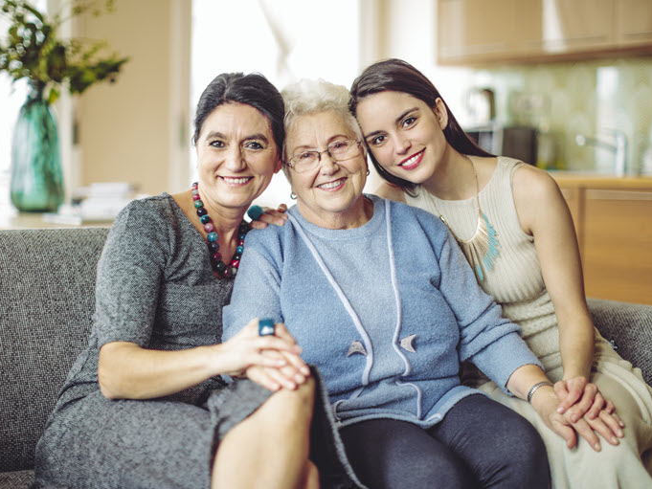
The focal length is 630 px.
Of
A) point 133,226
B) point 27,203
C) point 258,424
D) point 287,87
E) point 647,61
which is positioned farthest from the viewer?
point 647,61

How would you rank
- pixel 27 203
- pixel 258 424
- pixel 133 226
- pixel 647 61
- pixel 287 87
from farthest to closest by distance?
pixel 647 61
pixel 27 203
pixel 287 87
pixel 133 226
pixel 258 424

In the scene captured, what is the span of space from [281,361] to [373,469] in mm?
312

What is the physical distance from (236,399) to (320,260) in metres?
0.44

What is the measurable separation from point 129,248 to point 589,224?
9.86 feet

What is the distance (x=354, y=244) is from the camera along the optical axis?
4.90 feet

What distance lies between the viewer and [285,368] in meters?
1.08

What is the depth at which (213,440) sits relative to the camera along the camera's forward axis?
3.48 ft

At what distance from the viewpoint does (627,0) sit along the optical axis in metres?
3.71

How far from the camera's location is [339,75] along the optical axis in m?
5.13

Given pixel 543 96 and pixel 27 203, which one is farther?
pixel 543 96

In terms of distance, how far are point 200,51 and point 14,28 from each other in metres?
1.87

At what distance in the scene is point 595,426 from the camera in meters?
1.31

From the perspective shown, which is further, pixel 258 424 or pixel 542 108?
pixel 542 108

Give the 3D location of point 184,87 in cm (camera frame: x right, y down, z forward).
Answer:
(-87, -96, 388)

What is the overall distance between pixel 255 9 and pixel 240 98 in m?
3.17

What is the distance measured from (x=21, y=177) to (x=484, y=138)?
2935mm

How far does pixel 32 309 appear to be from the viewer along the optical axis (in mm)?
1482

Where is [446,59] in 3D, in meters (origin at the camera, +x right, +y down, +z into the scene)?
(0.82, -1.26, 4.33)

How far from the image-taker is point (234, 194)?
1.45 meters

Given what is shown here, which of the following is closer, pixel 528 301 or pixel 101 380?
pixel 101 380

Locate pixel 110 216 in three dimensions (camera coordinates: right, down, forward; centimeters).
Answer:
(-78, -10, 228)

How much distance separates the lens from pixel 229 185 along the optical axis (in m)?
1.45
